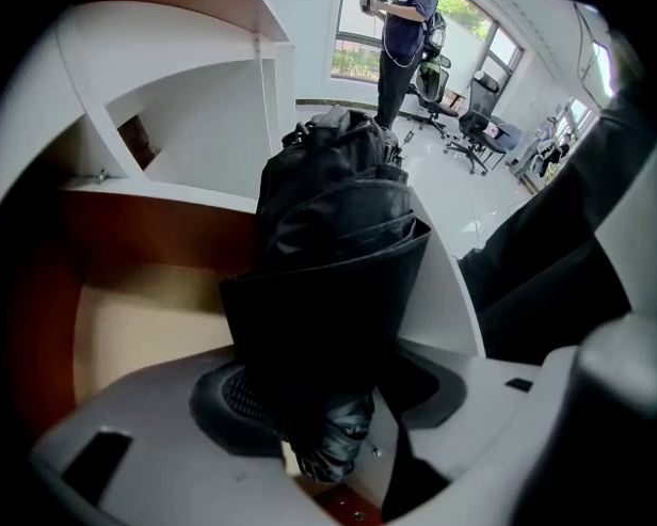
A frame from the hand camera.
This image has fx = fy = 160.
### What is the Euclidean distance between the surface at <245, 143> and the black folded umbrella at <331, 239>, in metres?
0.629 metres

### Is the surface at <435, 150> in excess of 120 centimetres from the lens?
Yes.

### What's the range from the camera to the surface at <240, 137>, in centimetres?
It's 42.1 centimetres away.

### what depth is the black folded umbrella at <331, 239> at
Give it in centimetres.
Approximately 6.4 centimetres.

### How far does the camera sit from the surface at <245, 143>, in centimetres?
It's 44.7 centimetres away.

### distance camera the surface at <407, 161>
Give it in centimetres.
The surface at <407, 161> sits about 128.6 centimetres away.

